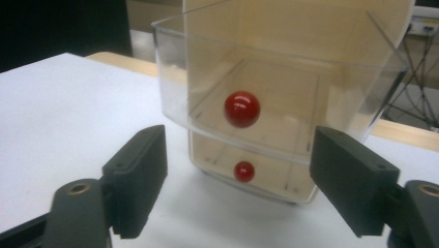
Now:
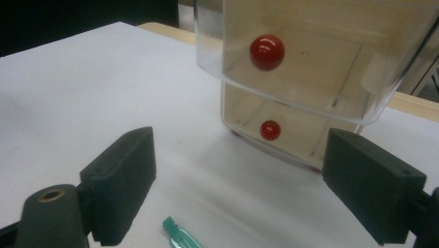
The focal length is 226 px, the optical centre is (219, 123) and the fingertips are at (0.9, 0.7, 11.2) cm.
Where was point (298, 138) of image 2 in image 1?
[272, 174]
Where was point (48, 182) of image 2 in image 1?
out of view
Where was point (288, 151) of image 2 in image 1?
[263, 187]
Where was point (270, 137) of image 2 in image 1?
[245, 179]
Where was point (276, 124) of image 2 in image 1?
[250, 165]
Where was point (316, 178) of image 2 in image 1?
[292, 211]
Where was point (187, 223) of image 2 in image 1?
out of view
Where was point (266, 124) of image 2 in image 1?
[240, 166]
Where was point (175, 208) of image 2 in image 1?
out of view
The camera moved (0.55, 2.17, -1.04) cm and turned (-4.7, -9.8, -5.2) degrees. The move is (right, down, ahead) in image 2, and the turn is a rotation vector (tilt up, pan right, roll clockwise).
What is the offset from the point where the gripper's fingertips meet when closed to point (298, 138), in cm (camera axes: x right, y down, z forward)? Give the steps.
In image 1: (272, 174)
Lens distortion: small
Without the rotation = (272, 174) rotated by (4.7, 9.8, 5.2) degrees = (309, 164)
Parallax in y = 164 − 138 = 26 px
Pixels from centre = 164 − 123 = 41 px
Depth = (focal length × move down − pixels from centre × move ahead) / parallax = (226 × 2.17 − 41 × (-1.04)) / 26 = (490.42 − (-42.64)) / 26 = 533.06 / 26 = 20.5 cm
Right of the camera = (x − centre x) × depth / focal length = (298 − 219) × 20.5 / 226 = 7.2 cm
Down from the camera = (y − centre y) × depth / focal length = (138 − 123) × 20.5 / 226 = 1.4 cm
From the fingertips = (right, down, depth) − fingertips = (7.2, 1.4, 20.5) − (0.9, 0.7, 11.2) = (6.3, 0.7, 9.3) cm
Between the fingers? no
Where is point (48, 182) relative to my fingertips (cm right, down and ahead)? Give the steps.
In image 1: out of view, so can't triangulate
Estimated depth ≈ 21.5 cm
Right of the camera ≈ -16.5 cm
Down from the camera ≈ 5.6 cm
From the fingertips = (right, down, depth) − fingertips = (-16.5, 5.6, 21.5) − (0.9, 0.7, 11.2) = (-17.4, 4.9, 10.3) cm
Between the fingers? no
